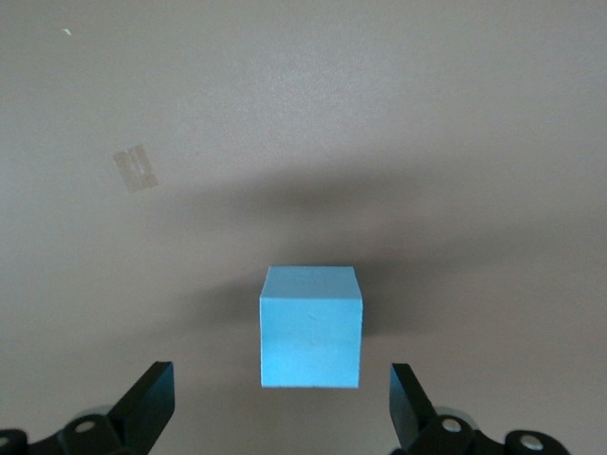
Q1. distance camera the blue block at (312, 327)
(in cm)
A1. 19.7 centimetres.

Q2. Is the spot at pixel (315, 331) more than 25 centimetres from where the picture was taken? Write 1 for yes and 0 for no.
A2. 0

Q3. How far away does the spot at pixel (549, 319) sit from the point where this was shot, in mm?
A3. 269 millimetres.

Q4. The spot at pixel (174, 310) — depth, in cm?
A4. 26.7 centimetres.

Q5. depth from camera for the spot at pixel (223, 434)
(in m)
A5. 0.296 metres.

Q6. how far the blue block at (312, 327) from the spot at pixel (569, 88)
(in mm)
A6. 216 millimetres.

